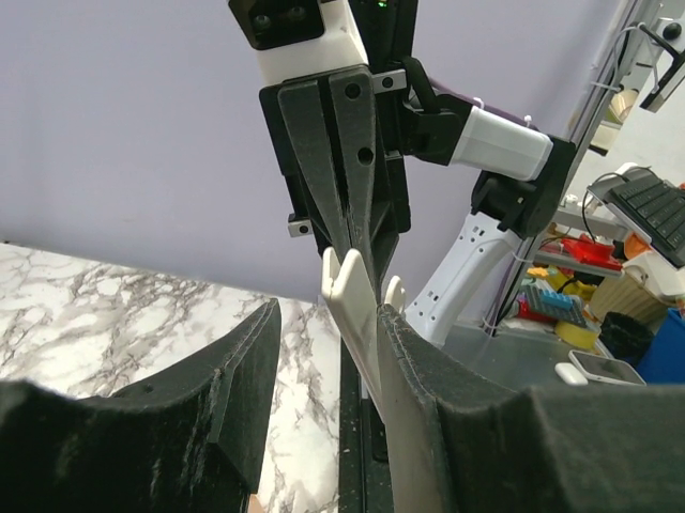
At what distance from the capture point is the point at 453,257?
1.841ft

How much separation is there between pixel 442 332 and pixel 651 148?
104.47 inches

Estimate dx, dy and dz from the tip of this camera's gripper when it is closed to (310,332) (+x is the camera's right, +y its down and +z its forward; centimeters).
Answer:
(-5.7, 11.3, 62.7)

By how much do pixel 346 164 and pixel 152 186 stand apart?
69.8 centimetres

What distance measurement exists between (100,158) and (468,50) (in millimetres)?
679

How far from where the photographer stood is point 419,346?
0.337 feet

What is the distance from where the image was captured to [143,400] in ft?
0.218

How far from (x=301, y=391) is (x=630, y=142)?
277.3cm

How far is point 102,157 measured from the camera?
2.534 feet

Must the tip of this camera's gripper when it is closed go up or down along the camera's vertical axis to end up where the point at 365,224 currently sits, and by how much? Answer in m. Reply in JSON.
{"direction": "up", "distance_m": 0.037}

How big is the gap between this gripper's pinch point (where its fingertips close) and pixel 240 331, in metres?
0.041

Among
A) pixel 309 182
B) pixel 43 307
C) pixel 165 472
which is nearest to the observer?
pixel 165 472

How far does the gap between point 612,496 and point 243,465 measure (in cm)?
8.1

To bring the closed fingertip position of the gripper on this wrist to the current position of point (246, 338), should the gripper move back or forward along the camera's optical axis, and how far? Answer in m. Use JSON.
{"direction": "back", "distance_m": 0.040}

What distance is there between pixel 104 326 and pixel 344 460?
432mm

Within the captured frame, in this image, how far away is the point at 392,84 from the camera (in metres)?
0.229

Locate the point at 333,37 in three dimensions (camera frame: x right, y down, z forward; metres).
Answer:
(-0.006, -0.118, 0.220)

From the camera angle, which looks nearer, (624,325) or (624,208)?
(624,208)

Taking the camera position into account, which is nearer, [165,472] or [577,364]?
[165,472]

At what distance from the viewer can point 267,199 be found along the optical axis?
2.655 ft

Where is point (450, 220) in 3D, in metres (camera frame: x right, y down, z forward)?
(0.206, -0.081, 0.827)

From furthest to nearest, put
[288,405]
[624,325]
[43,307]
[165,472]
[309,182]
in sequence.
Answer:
[624,325]
[43,307]
[288,405]
[309,182]
[165,472]

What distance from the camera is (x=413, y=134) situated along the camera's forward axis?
0.325m

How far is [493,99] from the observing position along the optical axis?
2.321ft

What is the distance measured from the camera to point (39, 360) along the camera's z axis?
58.3 centimetres

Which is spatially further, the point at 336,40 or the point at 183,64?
the point at 183,64

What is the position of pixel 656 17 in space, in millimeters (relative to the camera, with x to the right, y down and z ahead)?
(448, -352, 598)
